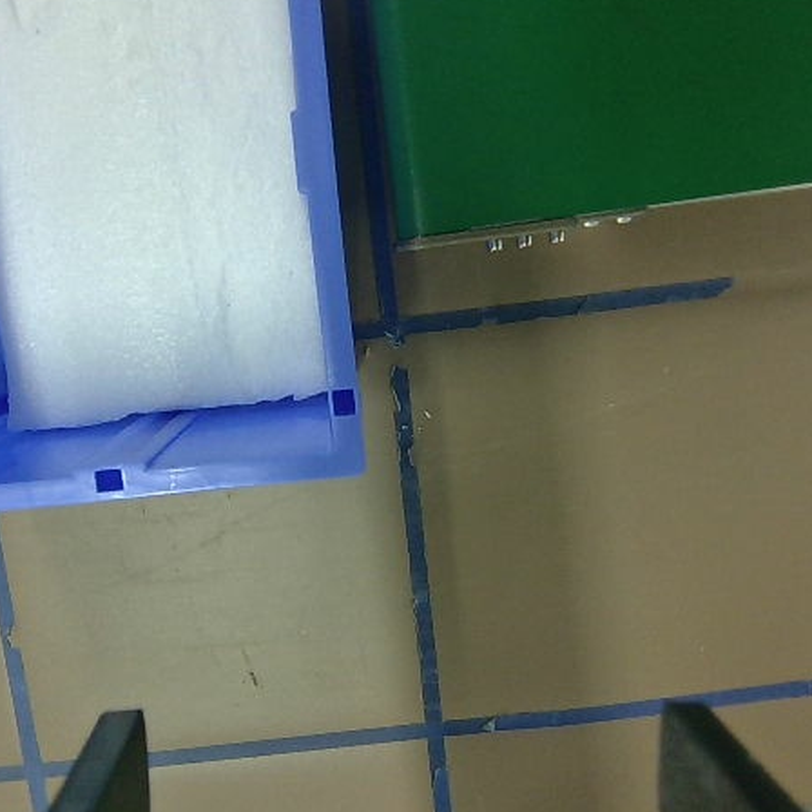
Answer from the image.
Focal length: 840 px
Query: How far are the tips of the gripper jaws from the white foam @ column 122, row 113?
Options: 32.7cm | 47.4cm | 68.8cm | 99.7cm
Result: 32.7cm
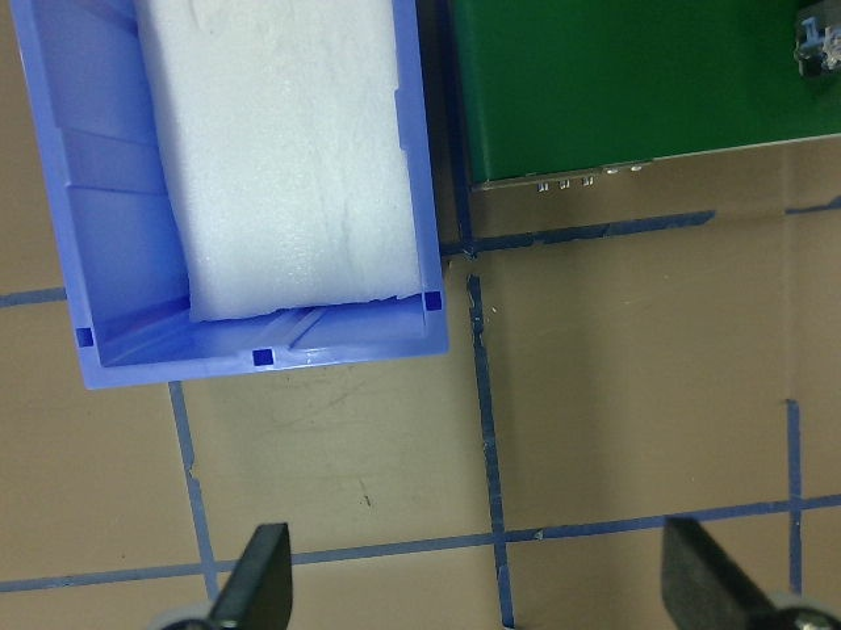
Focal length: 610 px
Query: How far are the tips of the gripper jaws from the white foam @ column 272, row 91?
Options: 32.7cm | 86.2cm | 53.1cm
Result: 32.7cm
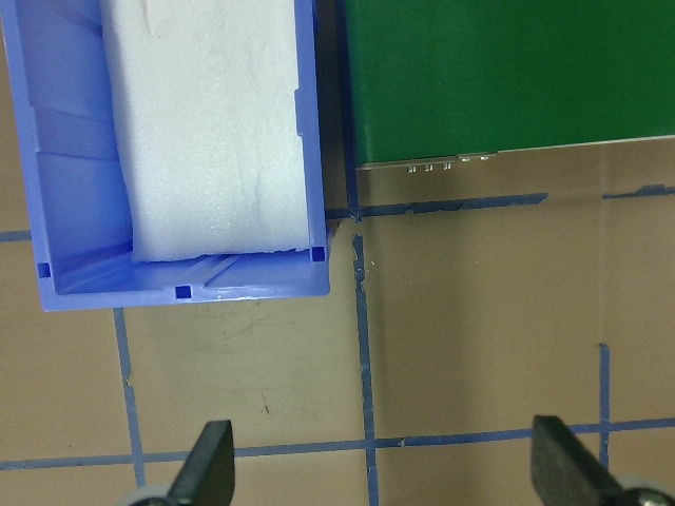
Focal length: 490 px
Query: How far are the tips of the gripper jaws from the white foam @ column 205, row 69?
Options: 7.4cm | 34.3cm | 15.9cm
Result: 34.3cm
